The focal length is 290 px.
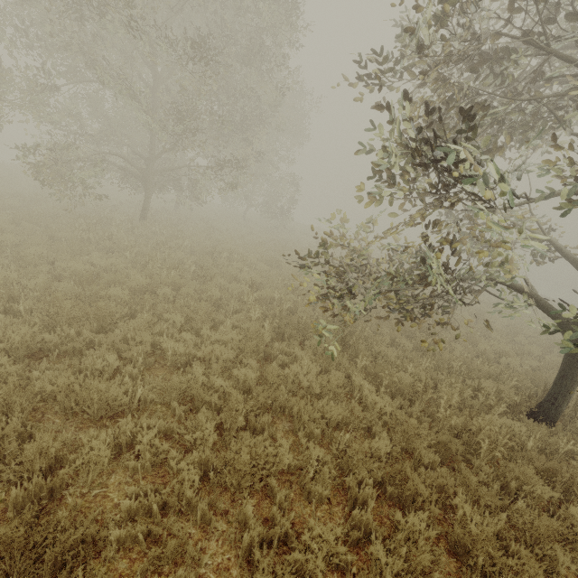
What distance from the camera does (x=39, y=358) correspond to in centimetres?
512

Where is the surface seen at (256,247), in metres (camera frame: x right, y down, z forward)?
(-1.87, -2.33, 16.36)

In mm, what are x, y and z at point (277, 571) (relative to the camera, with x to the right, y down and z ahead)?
(-109, 2737, 2803)

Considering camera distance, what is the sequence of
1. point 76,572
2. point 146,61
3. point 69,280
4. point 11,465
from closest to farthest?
1. point 76,572
2. point 11,465
3. point 69,280
4. point 146,61

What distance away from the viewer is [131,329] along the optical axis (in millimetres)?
5898

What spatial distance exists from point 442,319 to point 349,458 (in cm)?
283

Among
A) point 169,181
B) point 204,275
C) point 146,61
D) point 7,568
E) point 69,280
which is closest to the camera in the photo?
point 7,568

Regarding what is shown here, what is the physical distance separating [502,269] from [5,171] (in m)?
26.8

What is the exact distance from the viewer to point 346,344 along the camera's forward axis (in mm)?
8031

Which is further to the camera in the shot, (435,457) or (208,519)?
(435,457)

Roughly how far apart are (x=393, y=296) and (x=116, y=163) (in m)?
15.0

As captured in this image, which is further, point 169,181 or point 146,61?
point 169,181

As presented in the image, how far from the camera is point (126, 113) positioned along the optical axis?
1561 centimetres

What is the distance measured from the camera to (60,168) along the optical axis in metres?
11.1

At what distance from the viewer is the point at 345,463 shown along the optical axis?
174 inches

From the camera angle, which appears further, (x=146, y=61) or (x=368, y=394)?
(x=146, y=61)

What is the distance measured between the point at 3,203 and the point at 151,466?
46.7ft

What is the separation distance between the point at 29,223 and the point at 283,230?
18.2 m

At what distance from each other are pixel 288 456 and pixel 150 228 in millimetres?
12838

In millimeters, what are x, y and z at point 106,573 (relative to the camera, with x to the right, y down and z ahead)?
(-1750, 2718, 2766)

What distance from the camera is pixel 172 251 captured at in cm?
1207

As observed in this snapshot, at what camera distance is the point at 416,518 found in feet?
11.2

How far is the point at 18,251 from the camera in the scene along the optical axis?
820 cm
